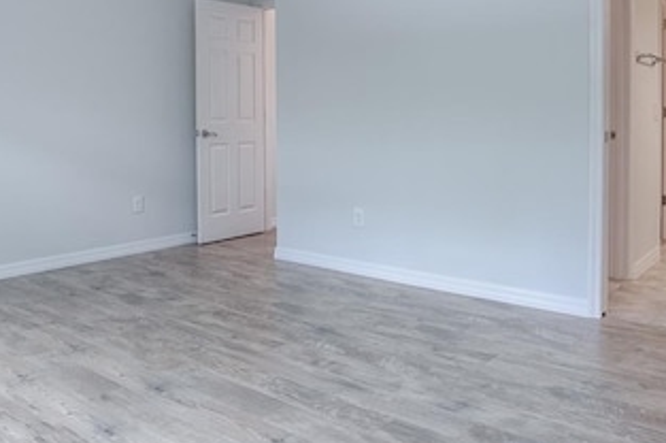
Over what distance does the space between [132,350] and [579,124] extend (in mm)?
2536

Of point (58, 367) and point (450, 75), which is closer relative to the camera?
point (58, 367)

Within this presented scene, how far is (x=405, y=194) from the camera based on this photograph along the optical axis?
415 centimetres

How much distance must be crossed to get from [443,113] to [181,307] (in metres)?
1.93

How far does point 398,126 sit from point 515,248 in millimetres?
1047

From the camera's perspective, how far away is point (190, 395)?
8.35ft

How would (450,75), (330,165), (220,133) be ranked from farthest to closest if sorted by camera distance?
1. (220,133)
2. (330,165)
3. (450,75)

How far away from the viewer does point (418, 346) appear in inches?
122

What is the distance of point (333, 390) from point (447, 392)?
45cm

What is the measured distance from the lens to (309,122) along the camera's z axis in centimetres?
459

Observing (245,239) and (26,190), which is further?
(245,239)

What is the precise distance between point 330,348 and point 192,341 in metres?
0.67

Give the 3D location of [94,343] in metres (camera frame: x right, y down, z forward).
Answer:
(-1.14, 0.57, 3.07)

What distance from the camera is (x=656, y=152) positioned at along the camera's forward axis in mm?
4989

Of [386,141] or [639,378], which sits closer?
[639,378]

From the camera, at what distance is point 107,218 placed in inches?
191

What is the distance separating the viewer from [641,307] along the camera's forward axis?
12.4ft

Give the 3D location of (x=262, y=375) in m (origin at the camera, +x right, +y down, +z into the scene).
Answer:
(-0.30, 0.63, 2.74)

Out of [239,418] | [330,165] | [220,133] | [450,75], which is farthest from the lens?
[220,133]

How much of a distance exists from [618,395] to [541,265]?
44.8 inches

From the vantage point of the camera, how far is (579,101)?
3.39 meters

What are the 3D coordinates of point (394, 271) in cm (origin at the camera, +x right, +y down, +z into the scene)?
(39, 31, 427)

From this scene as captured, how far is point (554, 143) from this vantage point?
352 cm
